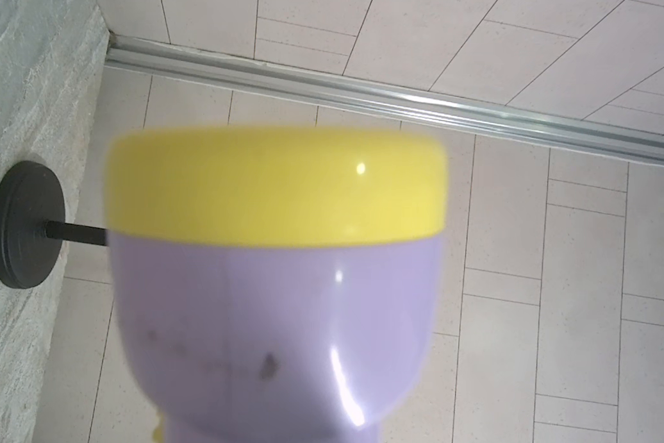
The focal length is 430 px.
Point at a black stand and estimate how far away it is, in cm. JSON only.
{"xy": [30, 231], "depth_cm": 39.5}
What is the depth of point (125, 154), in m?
0.061
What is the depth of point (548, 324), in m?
0.639
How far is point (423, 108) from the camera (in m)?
0.641
